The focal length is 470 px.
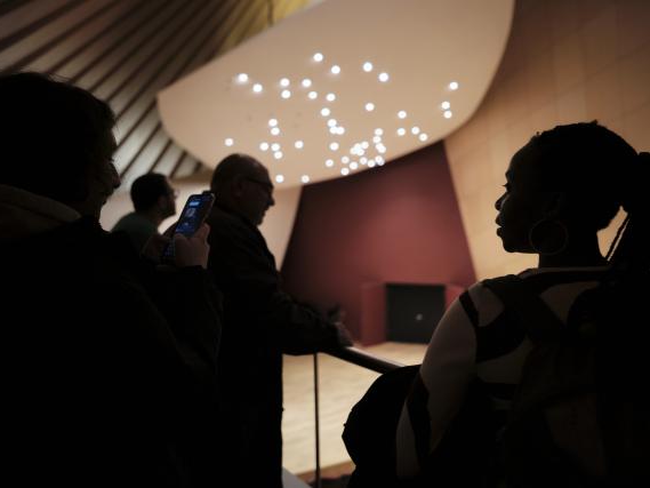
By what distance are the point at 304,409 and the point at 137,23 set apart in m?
4.49

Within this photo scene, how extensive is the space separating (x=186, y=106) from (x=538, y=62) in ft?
13.4

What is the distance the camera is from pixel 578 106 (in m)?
4.49

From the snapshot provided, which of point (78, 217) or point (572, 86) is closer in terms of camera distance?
point (78, 217)

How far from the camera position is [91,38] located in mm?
4276

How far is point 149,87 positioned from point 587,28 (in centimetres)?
469

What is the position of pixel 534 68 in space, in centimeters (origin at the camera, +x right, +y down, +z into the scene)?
(227, -191, 500)

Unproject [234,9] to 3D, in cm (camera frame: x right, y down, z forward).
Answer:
(-104, -270, 542)

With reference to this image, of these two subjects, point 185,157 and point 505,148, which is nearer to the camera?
point 505,148

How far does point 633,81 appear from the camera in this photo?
12.6 ft

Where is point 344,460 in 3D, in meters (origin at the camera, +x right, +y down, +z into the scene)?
(0.20, 2.14, 4.63)

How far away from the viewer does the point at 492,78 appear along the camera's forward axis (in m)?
5.66

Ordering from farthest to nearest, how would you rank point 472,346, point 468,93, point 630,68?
point 468,93 → point 630,68 → point 472,346

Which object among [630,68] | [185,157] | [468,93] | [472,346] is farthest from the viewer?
[185,157]

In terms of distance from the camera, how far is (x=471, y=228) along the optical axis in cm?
682

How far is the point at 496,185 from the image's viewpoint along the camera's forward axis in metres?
6.06

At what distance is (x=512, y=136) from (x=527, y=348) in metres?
5.49

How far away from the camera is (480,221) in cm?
659

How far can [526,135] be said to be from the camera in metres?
5.28

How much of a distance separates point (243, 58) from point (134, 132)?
6.60 feet

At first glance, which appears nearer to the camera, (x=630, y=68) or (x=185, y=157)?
(x=630, y=68)

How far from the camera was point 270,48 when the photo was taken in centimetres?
490

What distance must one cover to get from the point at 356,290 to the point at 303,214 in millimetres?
1887
